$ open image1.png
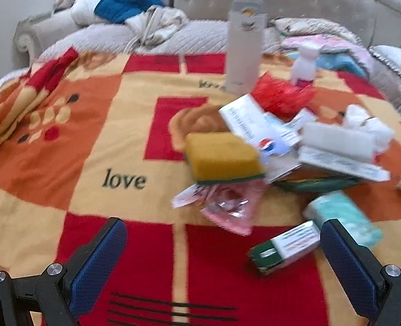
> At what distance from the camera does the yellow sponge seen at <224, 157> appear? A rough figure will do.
20 centimeters.
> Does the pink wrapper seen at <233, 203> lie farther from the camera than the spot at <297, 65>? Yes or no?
No.
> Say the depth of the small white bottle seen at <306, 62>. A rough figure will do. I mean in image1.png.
36 centimeters.
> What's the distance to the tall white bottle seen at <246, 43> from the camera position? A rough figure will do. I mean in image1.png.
34 centimeters.
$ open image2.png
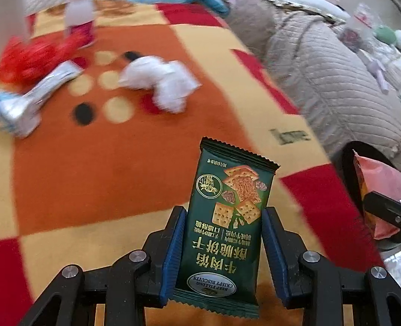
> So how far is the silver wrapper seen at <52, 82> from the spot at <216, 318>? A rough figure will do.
29 centimeters.
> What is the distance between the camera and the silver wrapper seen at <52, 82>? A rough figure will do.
22 centimeters.
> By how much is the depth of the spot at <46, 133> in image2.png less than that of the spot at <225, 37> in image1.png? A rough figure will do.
80 centimeters.
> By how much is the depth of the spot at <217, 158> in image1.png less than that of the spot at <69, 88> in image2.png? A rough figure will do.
4 centimeters.
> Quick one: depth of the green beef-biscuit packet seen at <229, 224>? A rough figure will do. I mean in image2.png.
11 centimeters.
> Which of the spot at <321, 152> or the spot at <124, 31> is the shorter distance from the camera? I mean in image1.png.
The spot at <321, 152>.
